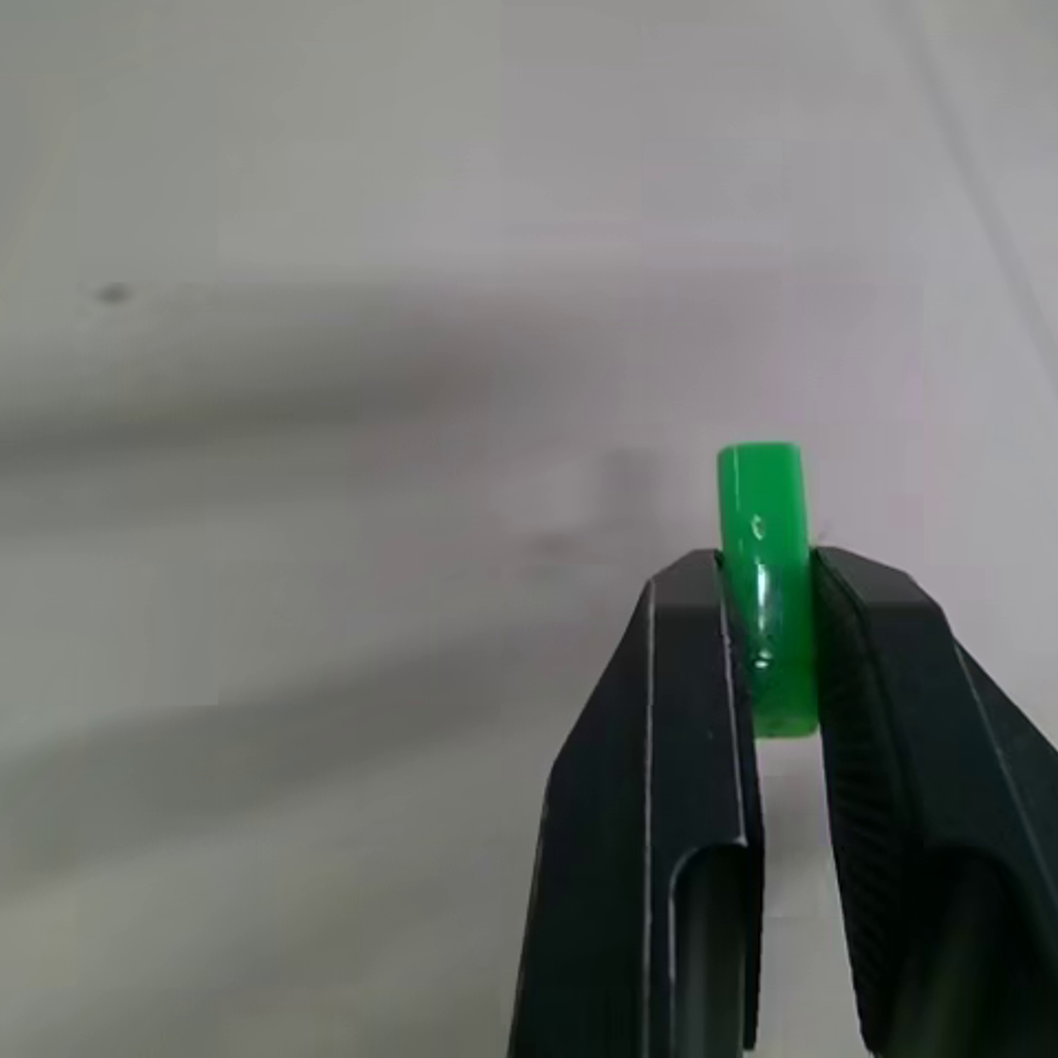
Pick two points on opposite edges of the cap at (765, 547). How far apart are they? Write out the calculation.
True span ≈ 3.3 cm
Edge pixels: (759, 441), (776, 736)
Apparent span = sqrt((776 - 759)^2 + (736 - 441)^2) = 295 px
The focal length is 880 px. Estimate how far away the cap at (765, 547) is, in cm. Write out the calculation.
Depth = focal length * true span / apparent span = 880 * 3.3 / 295 = 9.8 cm
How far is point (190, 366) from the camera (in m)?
0.119
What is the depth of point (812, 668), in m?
0.092
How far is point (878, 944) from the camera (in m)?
0.066
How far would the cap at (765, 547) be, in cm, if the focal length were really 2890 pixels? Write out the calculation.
Depth = focal length * true span / apparent span = 2890 * 3.3 / 295 = 32.3 cm
